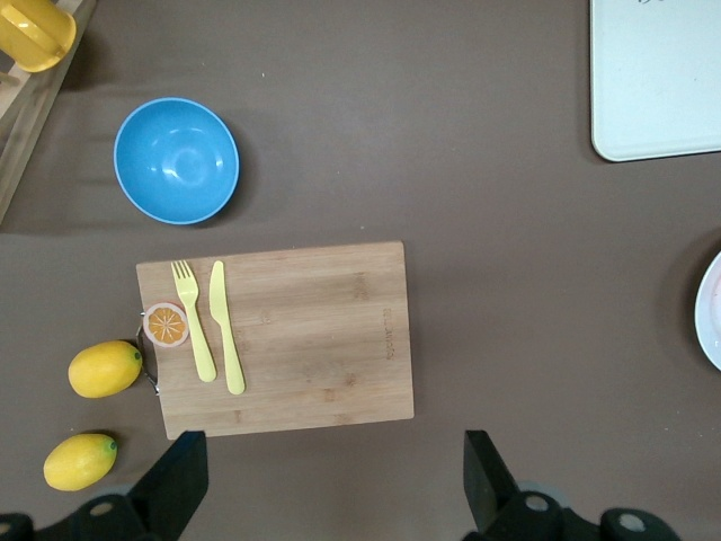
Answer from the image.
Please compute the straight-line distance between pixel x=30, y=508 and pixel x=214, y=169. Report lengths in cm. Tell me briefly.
The direct distance between pixel x=30, y=508 and pixel x=214, y=169 works out to 53.6 cm.

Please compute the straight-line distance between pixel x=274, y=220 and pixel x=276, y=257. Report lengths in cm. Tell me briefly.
The direct distance between pixel x=274, y=220 and pixel x=276, y=257 works out to 4.7 cm.

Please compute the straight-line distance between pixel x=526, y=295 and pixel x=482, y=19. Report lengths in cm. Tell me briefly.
The direct distance between pixel x=526, y=295 and pixel x=482, y=19 works out to 34.2 cm.

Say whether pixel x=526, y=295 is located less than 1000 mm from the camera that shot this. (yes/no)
yes

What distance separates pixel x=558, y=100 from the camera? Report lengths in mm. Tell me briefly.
Looking through the camera, pixel x=558, y=100 is about 531 mm away.

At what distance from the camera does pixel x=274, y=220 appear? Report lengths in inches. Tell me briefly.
Measured from the camera, pixel x=274, y=220 is 21.4 in away.

